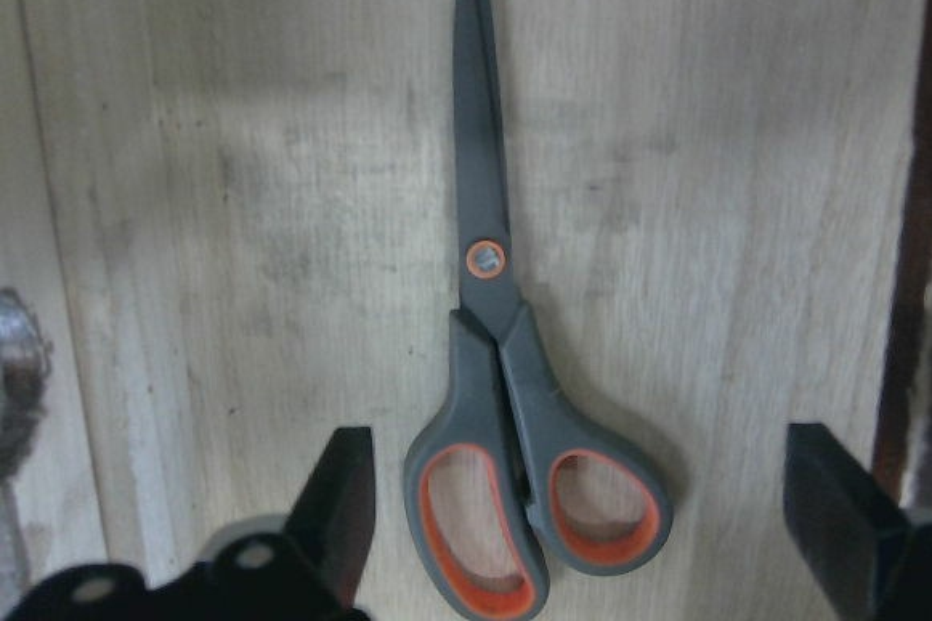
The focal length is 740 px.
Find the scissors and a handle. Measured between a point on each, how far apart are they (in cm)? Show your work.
Scissors: pixel (507, 413), depth ≈ 21.7 cm
Handle: pixel (472, 421), depth ≈ 21.4 cm
Offset in the image plane ≈ 1.0 cm
Depth offset = 21.7 - 21.4 = 0.3 cm
Straight-line distance = sqrt(offset in the image plane^2 + depth offset^2) = sqrt(1.0^2 + 0.3^2) = 1.0 cm
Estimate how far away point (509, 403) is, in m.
0.216
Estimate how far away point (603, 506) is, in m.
0.233
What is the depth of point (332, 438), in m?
0.143
